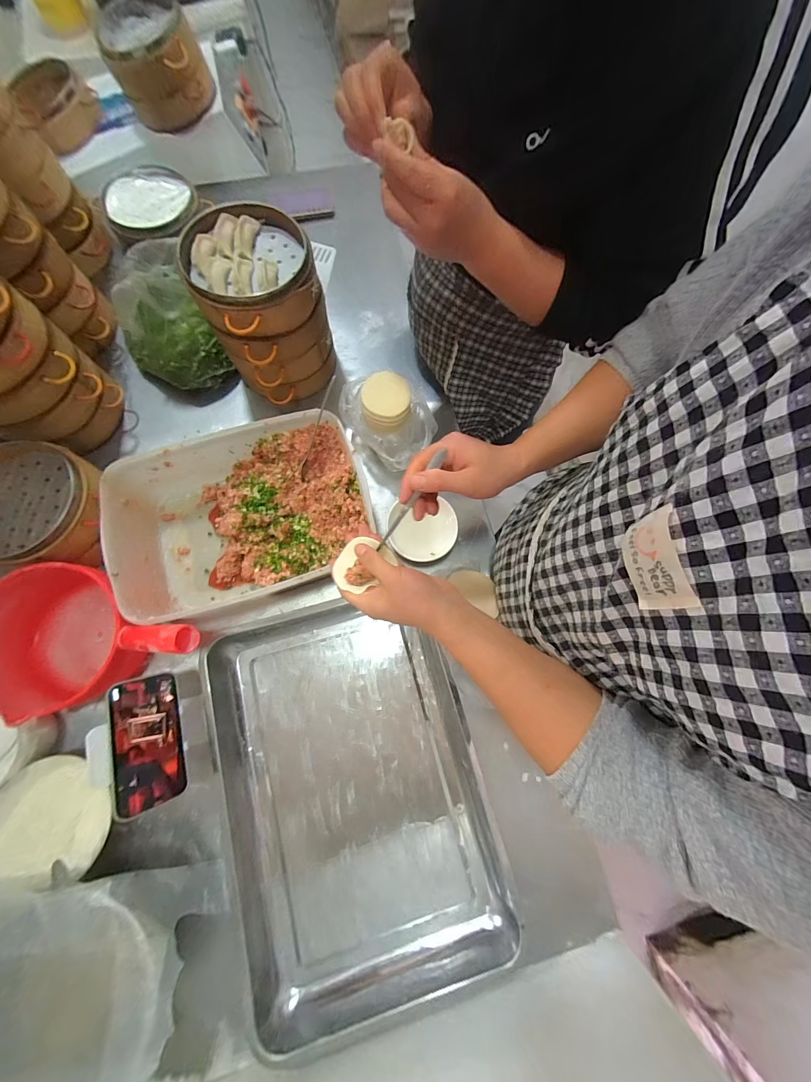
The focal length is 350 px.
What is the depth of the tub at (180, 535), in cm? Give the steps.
Opposite edges: (101, 554), (367, 481)
Actual size across the line of sight ≈ 43.6 cm
Size in the image = sqrt((367 - 101)^2 + (554 - 481)^2) = 276 px
Depth = focal length * actual size / size in the image = 350 * 43.6 / 276 = 55.3 cm
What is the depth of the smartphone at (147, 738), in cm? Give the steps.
Opposite edges: (141, 677), (150, 810)
Actual size across the line of sight ≈ 16.6 cm
Size in the image = sqrt((150 - 141)^2 + (810 - 677)^2) = 133 px
Depth = focal length * actual size / size in the image = 350 * 16.6 / 133 = 43.7 cm
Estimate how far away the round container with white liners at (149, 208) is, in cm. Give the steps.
Opposite edges: (101, 202), (198, 202)
Actual size across the line of sight ≈ 18.6 cm
Size in the image = 198 - 101 = 97 px
Depth = focal length * actual size / size in the image = 350 * 18.6 / 97 = 67.1 cm
